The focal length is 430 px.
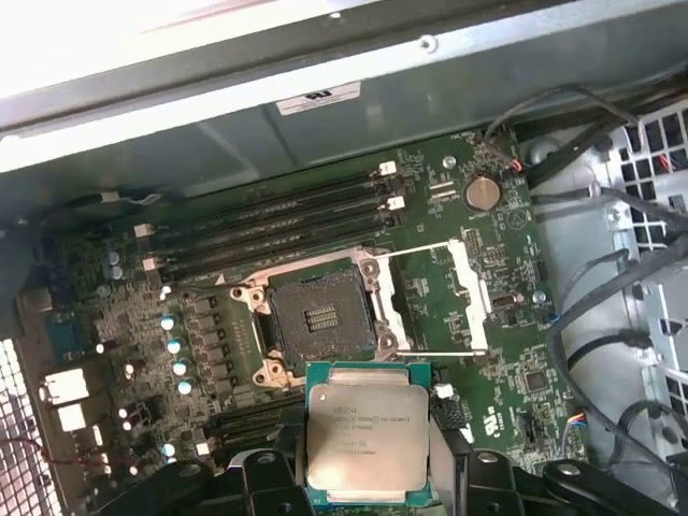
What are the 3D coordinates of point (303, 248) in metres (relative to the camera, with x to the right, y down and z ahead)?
(-0.025, -0.009, 0.264)

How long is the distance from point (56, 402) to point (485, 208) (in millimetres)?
275

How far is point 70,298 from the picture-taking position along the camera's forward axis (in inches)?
10.22

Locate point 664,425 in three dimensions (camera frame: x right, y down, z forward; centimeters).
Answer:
(21.8, 11.0, 28.5)

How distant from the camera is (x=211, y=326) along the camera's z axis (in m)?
0.26

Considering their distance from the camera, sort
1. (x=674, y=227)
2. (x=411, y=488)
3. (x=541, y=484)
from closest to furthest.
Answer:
(x=541, y=484)
(x=411, y=488)
(x=674, y=227)

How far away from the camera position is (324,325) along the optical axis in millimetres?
263

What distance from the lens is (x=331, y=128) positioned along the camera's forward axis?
19.5cm

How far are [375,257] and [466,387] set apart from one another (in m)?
0.10

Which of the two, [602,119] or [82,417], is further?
[602,119]

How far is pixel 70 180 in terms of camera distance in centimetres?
18.2

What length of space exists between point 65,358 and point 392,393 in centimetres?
22.0

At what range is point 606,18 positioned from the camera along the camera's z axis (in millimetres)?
114

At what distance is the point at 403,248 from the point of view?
0.27 m

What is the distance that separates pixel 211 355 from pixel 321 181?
0.417 ft

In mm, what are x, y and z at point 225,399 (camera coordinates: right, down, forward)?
(-76, 87, 270)

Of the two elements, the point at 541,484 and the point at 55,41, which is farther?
the point at 55,41

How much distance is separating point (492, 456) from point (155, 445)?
237mm

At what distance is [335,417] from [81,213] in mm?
182

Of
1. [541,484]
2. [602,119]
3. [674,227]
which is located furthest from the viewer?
[602,119]

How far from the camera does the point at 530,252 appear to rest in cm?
26.6

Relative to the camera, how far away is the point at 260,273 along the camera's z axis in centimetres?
26.5

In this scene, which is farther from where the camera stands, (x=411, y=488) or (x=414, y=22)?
(x=411, y=488)
